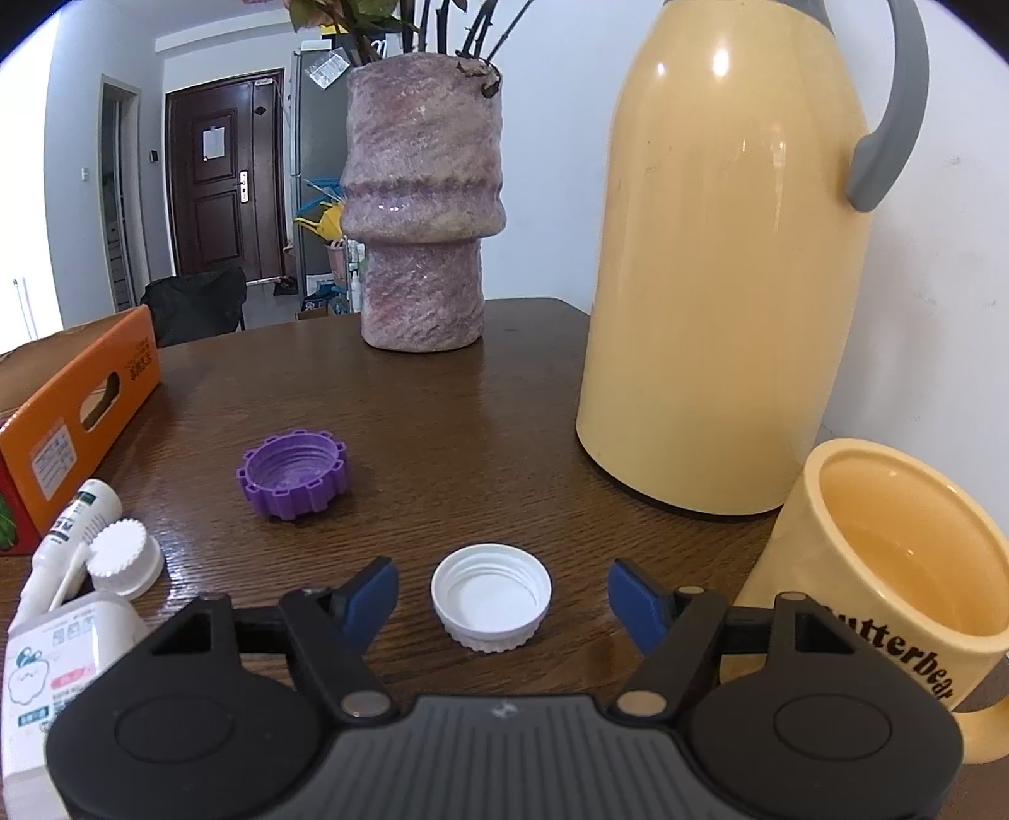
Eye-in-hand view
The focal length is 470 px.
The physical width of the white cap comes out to 4.1 centimetres.
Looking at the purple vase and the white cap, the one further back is the purple vase.
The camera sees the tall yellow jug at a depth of 15.6 centimetres.
